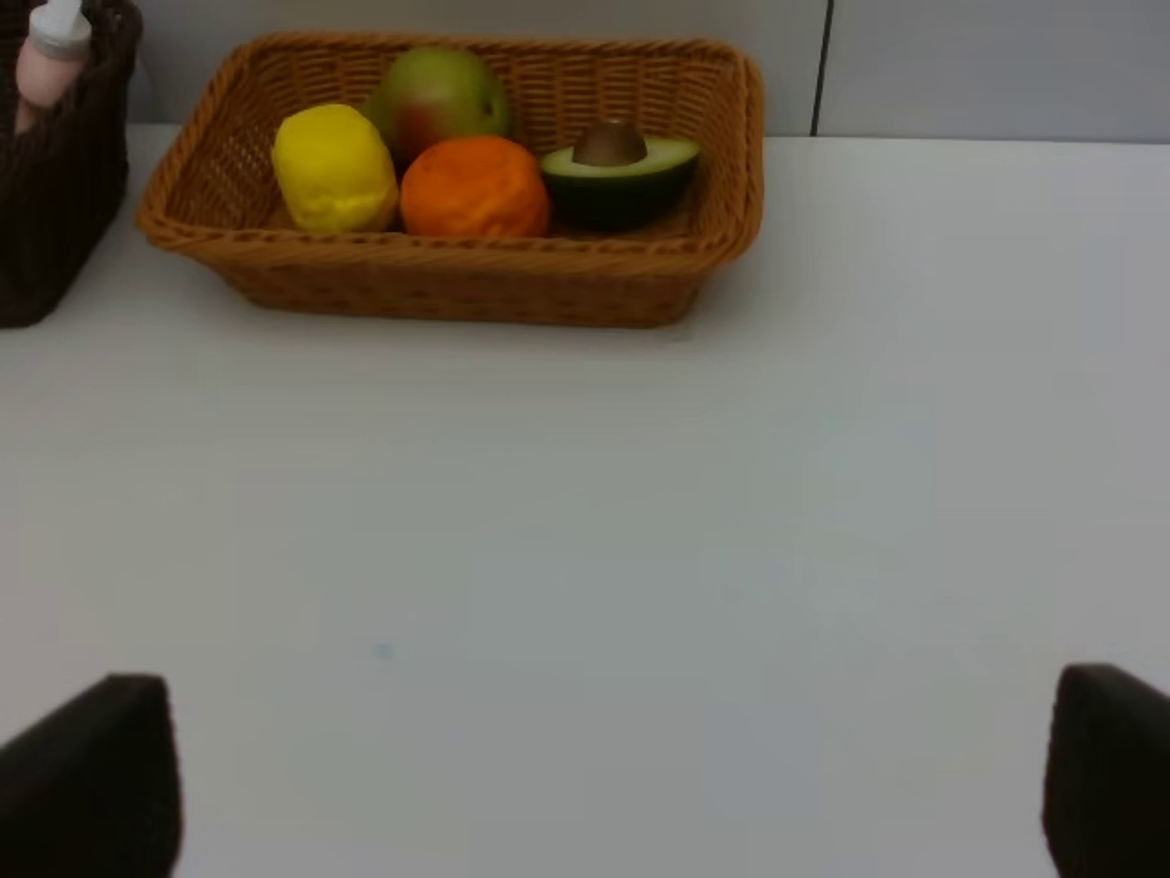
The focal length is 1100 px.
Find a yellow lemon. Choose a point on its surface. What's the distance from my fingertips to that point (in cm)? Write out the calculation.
Where the fingertips would meet: at (626, 730), depth ~ 12.0 cm
Yellow lemon: at (331, 156), depth ~ 54.7 cm
Forward = object depth - fingertip depth = 54.7 - 12.0 = 42.7 cm
Right of the fingertips ~ -12.9 cm
Down from the fingertips ~ -17.5 cm
Total distance = sqrt(forward**2 + right**2 + down**2) = sqrt(42.7**2 + (-12.9)**2 + (-17.5)**2) = 47.9 cm
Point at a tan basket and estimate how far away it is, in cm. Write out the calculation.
Location: (209, 209)
Edge pixels: (155, 173), (762, 185)
Apparent size = sqrt((762 - 155)**2 + (185 - 173)**2) = 607 px
Real size ~ 29.4 cm
Depth = focal length * real size / apparent size = 1100 * 29.4 / 607 = 53.3 cm
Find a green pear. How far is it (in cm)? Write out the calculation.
Location: (436, 96)
Edge pixels: (368, 117), (500, 80)
Apparent size = sqrt((500 - 368)**2 + (117 - 80)**2) = 137 px
Real size ~ 7.4 cm
Depth = focal length * real size / apparent size = 1100 * 7.4 / 137 = 59.4 cm
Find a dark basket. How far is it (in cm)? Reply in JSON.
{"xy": [63, 172], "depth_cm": 55.0}
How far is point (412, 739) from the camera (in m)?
0.413
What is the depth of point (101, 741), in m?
0.100
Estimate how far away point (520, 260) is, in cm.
49.9
